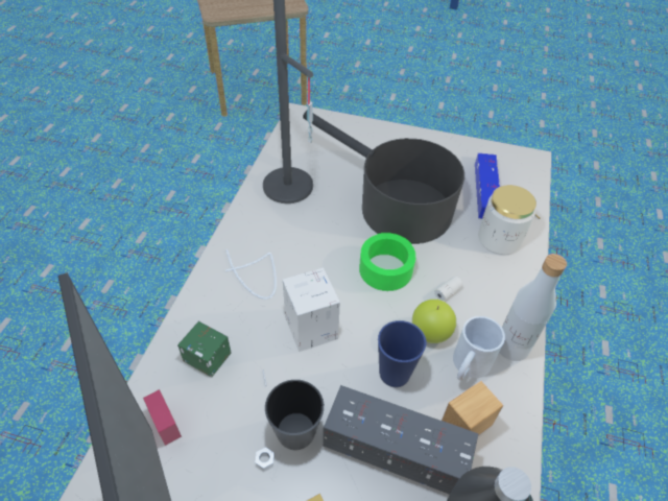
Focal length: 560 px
Q1. Find out if pixel column 420, row 174 is farther than 210 cm from the camera
A1. No

Q2. The cup at column 400, row 348 — depth (centimetres)? Number only.
A2. 92.0

Q3. Which is at less depth: pixel column 487, row 122 or the block at column 474, row 409?
A3. block at column 474, row 409

Q4. Of pixel column 630, row 294 and pixel column 292, row 339, which has the smaller depth?
A4. pixel column 292, row 339

Q5. What's the depth of the bottle at column 531, row 310 in this frame (centimetres)? Number only.
A5. 84.8

Q6. Does pixel column 529, row 206 appear closer to the camera than the box at column 311, row 309 in this picture?
A6. No

Q7. How far apart, point to point, are the block at column 474, row 409 and pixel column 292, row 339 (centimetres)? Number only.
A7. 32.7

